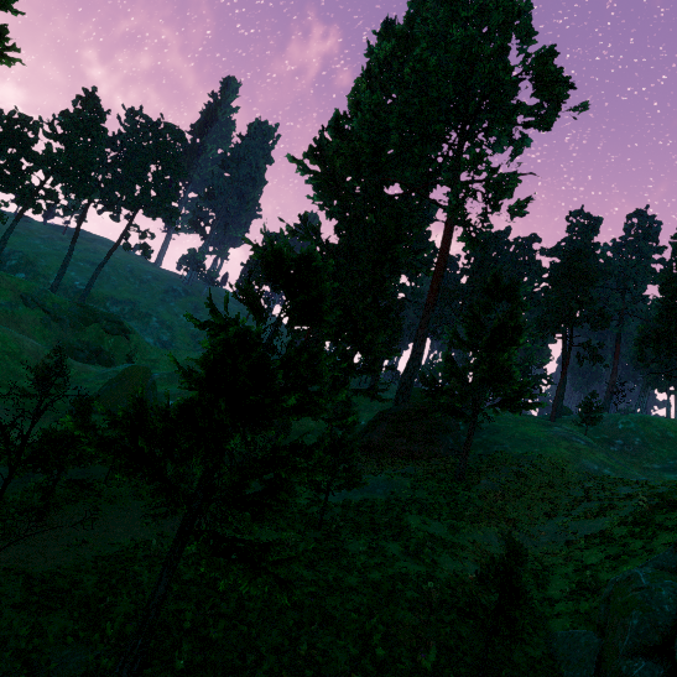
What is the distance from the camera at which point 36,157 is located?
5931cm

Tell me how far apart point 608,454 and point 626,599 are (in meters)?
33.2

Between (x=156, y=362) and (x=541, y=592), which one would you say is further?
(x=156, y=362)

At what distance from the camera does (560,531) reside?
21.7 meters

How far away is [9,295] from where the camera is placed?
173 feet

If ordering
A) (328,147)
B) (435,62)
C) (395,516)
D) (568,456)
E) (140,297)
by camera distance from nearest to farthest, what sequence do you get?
(395,516), (435,62), (568,456), (328,147), (140,297)

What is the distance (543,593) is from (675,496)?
32.1 feet

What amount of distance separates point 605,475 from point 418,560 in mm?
23874

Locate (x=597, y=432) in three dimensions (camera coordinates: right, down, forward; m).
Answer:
(34.26, 12.40, 51.06)

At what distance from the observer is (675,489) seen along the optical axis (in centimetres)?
2207

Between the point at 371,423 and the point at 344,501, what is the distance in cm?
1438

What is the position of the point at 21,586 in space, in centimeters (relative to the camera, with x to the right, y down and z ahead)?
(-1074, 841, 1422)

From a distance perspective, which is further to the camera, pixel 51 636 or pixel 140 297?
pixel 140 297

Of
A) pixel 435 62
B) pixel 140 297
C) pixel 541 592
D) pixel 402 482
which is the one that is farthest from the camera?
pixel 140 297

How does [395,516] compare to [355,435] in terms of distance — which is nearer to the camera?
[395,516]

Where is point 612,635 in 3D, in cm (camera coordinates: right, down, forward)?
(732, 792, 1043)

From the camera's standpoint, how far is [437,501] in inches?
976

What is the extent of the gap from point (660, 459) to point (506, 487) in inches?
1214

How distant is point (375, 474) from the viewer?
27.7 metres

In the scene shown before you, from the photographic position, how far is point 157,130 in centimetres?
7078

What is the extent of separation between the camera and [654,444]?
1883 inches

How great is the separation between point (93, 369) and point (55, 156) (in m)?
31.5

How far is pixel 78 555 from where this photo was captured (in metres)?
17.5
